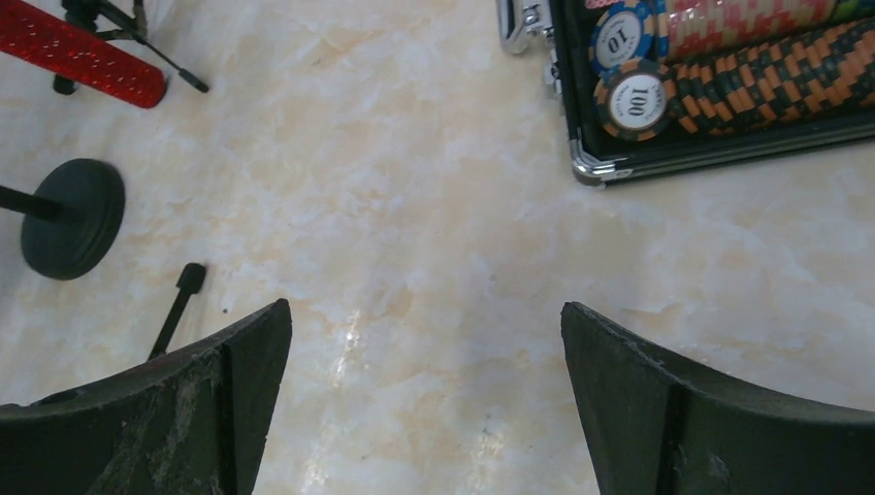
Left/right offset of the stand @ <74, 208> with respect to the end effector, in centimeters? Leave out the unit. Use signs: + is right.
-30.7
Along the gripper's pointing direction, how far is the fingertip plane from the stand @ <74, 208>, in centimeters? Leave out the unit.
19.2
